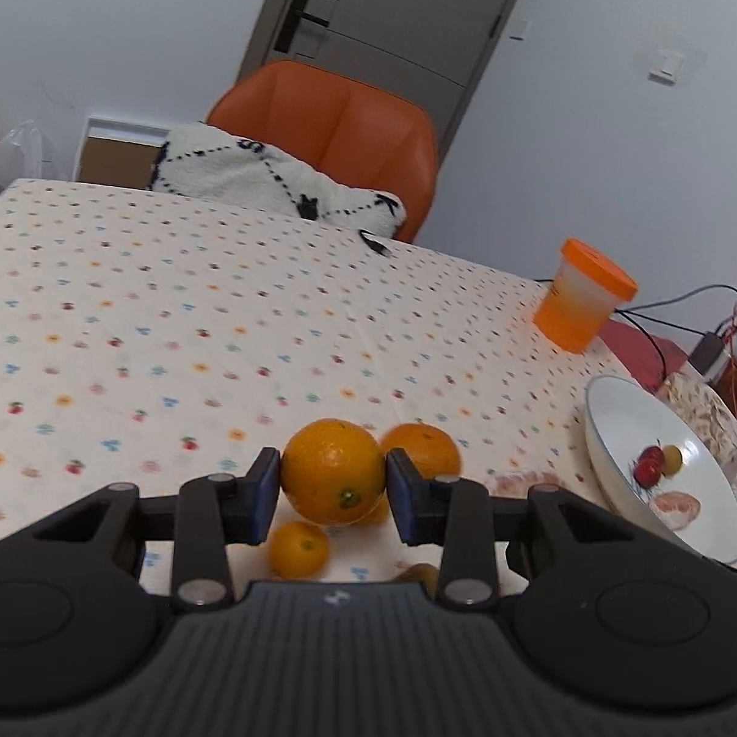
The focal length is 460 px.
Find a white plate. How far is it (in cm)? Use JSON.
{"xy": [626, 418], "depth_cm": 35.5}
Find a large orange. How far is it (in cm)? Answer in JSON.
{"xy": [433, 451], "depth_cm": 20.8}
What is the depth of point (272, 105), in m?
0.814
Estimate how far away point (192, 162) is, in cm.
72.3
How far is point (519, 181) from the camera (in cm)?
133.5
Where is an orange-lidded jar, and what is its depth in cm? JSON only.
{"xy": [589, 286], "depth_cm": 42.8}
